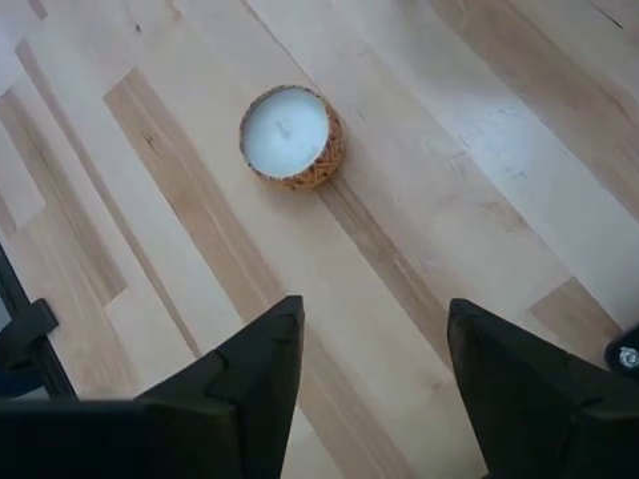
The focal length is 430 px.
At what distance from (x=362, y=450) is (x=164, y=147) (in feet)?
0.82

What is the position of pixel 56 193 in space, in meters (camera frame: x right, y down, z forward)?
(-0.210, -0.037, 0.353)

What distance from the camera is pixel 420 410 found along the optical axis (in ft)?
0.83

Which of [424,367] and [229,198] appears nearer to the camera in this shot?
[424,367]

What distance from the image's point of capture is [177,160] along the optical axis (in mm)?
321

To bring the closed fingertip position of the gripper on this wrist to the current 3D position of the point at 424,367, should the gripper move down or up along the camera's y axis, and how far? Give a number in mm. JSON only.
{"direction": "down", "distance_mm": 57}

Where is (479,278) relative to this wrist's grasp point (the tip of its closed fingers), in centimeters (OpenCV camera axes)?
(7.9, 0.4, 14.1)

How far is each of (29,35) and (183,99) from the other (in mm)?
175

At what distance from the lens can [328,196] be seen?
0.930ft

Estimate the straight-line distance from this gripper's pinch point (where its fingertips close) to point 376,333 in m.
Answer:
0.16

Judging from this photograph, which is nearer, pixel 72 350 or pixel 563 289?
pixel 563 289

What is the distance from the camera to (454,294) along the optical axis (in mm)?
253

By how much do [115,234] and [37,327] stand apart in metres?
0.09

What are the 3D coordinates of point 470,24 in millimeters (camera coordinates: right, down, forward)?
(95, -135, 268)

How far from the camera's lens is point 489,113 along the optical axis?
0.26 metres

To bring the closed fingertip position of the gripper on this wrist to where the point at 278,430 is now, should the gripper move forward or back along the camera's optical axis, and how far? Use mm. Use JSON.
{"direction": "back", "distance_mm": 27}

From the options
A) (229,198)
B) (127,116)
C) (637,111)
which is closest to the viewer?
(637,111)

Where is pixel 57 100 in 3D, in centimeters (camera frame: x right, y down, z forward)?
(-21.5, -11.5, 36.4)

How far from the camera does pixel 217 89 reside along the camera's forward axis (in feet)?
1.04

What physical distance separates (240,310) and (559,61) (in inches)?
9.88

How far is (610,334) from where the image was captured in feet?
0.74

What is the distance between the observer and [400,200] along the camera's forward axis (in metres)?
0.27

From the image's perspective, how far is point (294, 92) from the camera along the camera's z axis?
0.26 m

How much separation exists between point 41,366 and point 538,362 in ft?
1.22

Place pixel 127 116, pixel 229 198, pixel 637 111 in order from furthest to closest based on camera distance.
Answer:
pixel 127 116 > pixel 229 198 > pixel 637 111

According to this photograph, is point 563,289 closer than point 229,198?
Yes
